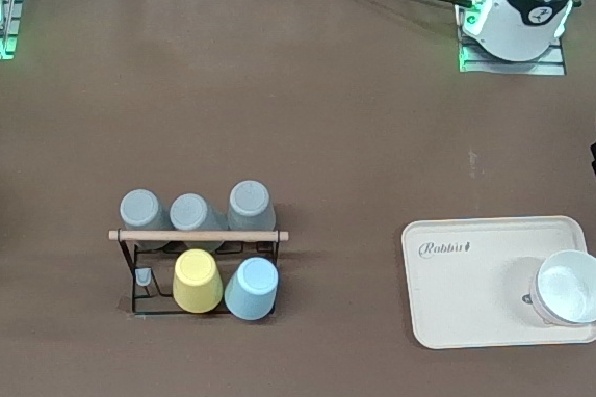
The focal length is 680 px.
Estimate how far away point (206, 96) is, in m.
1.23
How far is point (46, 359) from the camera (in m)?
1.08
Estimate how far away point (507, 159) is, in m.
1.19
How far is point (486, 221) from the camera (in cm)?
114.8
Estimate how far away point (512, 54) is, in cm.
123.9
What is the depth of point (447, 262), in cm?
113.0
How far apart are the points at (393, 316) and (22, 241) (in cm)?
63.4
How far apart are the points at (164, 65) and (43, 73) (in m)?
0.23
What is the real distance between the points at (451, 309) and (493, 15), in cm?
54.0
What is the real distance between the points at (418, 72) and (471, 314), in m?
0.47
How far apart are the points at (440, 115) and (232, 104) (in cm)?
37.6
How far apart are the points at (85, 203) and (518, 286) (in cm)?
74.0
